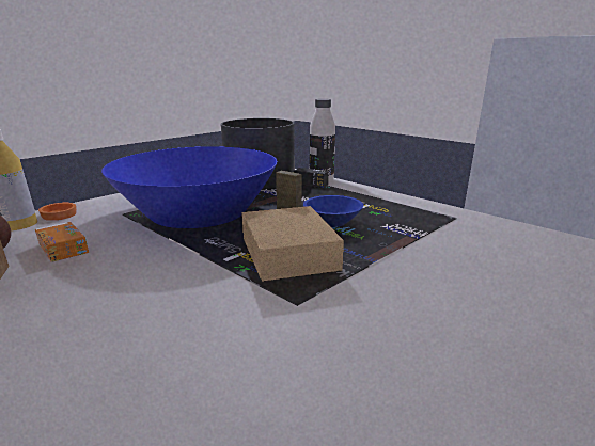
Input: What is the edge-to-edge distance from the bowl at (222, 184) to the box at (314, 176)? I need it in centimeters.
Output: 10.3
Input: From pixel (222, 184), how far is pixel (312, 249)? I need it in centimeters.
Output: 16.2
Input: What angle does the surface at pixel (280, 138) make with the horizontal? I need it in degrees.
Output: 90
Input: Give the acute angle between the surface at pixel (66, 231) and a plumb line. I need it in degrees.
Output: 90
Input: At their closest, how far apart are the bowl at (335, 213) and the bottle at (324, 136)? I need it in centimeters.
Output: 17.6
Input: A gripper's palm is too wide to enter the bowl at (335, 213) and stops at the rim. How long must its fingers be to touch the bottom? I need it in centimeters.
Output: 2.4
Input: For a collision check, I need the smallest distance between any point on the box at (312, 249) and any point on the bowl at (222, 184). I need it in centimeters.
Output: 3.3
